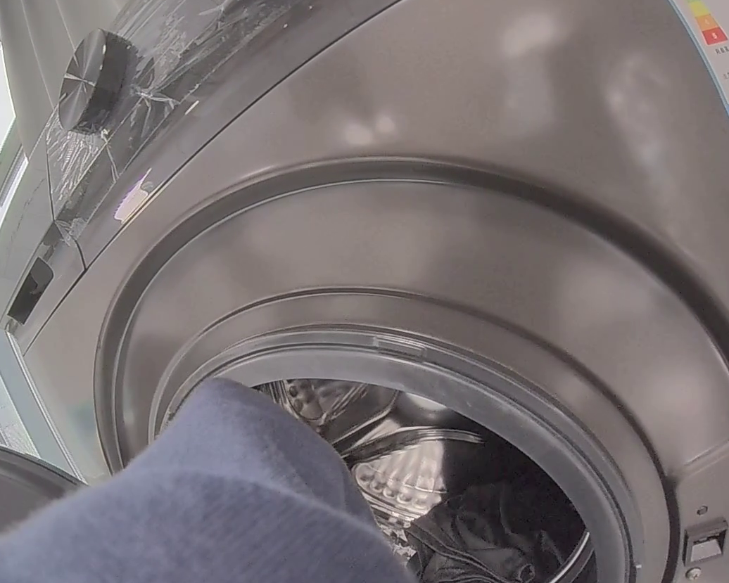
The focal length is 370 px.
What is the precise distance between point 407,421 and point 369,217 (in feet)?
1.274

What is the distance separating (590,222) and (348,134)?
8.7 cm

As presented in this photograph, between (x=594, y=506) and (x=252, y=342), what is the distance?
6.82 inches

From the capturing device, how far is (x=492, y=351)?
0.138 meters

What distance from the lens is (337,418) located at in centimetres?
50.8

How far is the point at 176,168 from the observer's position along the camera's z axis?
15.5cm

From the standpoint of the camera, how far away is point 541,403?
5.16 inches

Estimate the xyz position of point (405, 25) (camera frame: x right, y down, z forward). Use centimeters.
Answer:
(1.7, -9.2, 11.6)

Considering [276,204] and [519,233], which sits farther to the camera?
[276,204]

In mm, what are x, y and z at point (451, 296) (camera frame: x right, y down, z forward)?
(33, 1, 139)

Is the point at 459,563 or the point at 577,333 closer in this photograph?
the point at 577,333

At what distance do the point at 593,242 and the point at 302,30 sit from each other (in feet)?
0.417

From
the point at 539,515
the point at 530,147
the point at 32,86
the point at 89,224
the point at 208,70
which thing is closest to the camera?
the point at 530,147

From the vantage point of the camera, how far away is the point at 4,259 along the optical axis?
0.240 m

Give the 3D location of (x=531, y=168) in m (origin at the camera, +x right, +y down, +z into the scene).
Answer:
(0.055, -0.041, 0.116)

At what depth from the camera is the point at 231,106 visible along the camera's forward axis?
0.461ft

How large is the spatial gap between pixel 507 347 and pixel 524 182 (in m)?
0.059

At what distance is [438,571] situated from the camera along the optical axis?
0.299 metres

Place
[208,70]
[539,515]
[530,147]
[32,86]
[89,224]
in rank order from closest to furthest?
[530,147], [208,70], [89,224], [539,515], [32,86]

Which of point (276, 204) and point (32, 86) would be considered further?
point (32, 86)

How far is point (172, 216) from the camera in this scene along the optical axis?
16.3 centimetres

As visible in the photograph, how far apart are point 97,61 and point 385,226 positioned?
17.3cm

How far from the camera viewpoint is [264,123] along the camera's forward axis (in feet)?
0.455
